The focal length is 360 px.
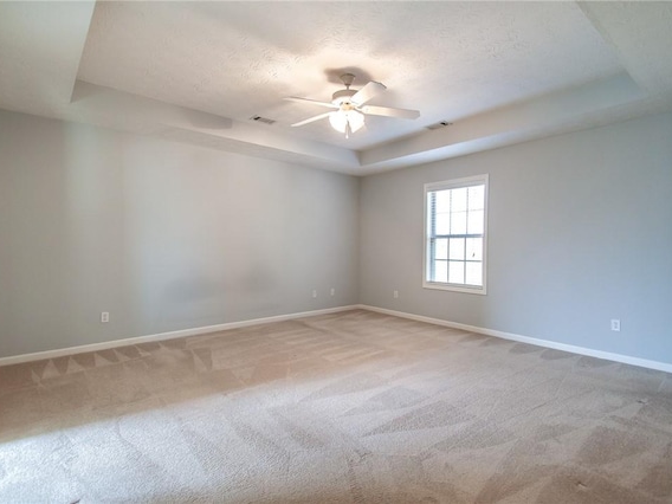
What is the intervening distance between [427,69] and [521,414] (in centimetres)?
294

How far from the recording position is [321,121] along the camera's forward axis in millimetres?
4523

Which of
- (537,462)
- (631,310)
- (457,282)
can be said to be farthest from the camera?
(457,282)

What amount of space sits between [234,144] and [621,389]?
193 inches

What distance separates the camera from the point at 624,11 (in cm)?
214

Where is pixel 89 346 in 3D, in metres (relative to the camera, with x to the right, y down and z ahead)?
(-2.83, 1.08, 4.03)

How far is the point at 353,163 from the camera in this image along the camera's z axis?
5968 millimetres

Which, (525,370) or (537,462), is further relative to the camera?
(525,370)

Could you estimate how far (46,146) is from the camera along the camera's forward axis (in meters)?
3.76

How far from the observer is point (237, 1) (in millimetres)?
2307

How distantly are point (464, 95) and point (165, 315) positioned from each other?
14.4 feet

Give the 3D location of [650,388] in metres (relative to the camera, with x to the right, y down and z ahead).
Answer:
(2.74, 1.19, 3.23)

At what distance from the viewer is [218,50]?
113 inches

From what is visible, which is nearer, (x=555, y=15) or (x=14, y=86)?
(x=555, y=15)

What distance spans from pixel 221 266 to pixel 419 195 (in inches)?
130

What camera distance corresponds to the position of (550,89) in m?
3.69

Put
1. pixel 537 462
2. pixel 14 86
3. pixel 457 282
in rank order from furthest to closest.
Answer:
pixel 457 282, pixel 14 86, pixel 537 462

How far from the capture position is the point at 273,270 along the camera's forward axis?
5.71 metres

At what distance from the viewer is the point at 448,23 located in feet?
8.38

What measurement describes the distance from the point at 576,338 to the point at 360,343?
252cm

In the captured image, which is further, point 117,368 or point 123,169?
point 123,169

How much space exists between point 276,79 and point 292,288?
3.40m

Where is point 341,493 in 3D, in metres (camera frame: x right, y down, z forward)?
(0.02, 1.21, 1.80)
